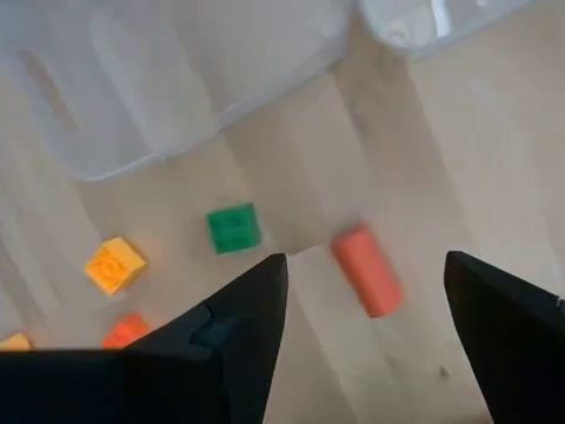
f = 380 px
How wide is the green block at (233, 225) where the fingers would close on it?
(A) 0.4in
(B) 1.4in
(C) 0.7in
B
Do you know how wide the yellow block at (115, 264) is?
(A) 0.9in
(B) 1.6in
B
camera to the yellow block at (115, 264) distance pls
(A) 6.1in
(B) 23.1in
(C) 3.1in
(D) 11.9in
D
